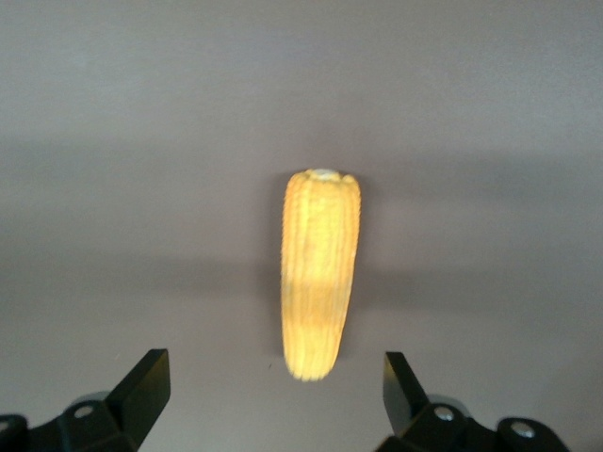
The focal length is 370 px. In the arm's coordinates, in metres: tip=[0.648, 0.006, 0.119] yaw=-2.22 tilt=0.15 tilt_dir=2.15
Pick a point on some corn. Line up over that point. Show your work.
Corn: at (319, 273)
Going straight down, the gripper lands at: (292, 286)
Offset right in the image ≈ 0.017 m
Offset up in the image ≈ 0.010 m
Image right, in the arm's axes = (cos(yaw), sin(yaw)) = (cos(-2.22), sin(-2.22)) = (-0.605, -0.797)
Image up, in the arm's axes = (-sin(yaw), cos(yaw)) = (0.797, -0.605)
Move = offset right × image right + offset up × image up = 0.017 × (-0.605, -0.797) + 0.010 × (0.797, -0.605) = (-0.002, -0.020) m
Goal = tip + move = (0.648, 0.006) + (-0.002, -0.020) = (0.646, -0.014) m
Length of the move = √((-0.002)² + (-0.020)²) = 0.02010 m
Lined up before moving (within 0.02 m)? 0.02010 ≥ 0.02, so no
